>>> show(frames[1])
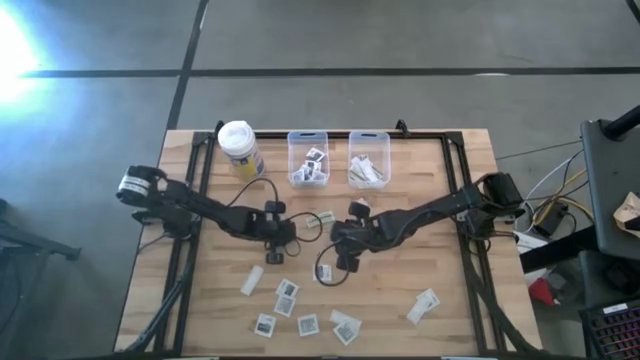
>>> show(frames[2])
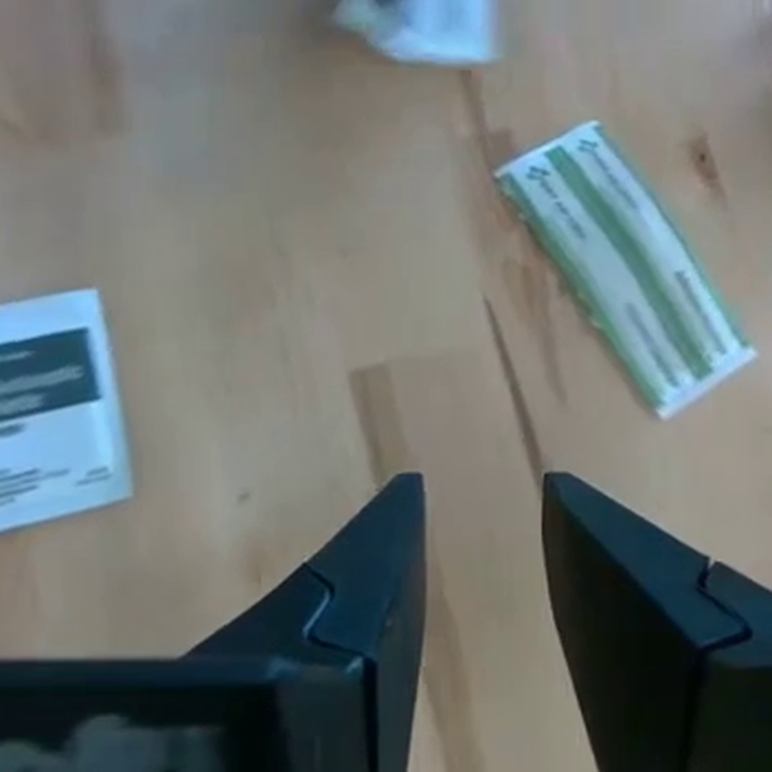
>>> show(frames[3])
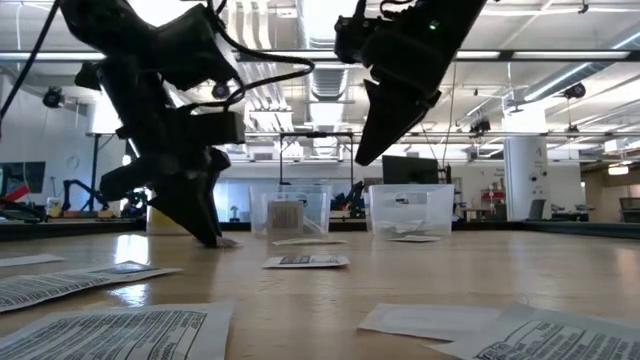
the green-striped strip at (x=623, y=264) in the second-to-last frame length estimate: 9.0 cm
